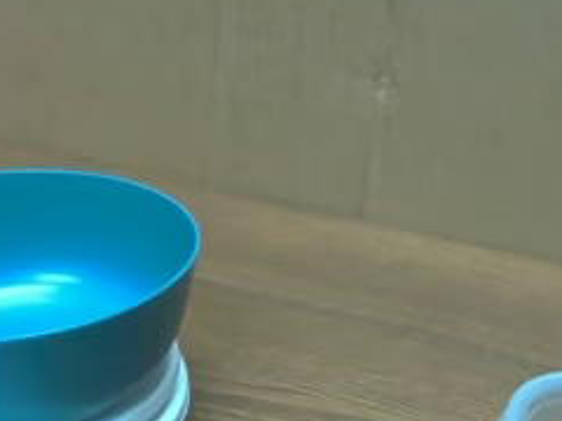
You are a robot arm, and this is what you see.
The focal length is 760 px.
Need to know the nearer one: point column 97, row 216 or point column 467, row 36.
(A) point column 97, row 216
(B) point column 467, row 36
A
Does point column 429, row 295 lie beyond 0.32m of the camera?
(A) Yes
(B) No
A
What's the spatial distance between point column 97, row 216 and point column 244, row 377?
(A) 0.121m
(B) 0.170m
A
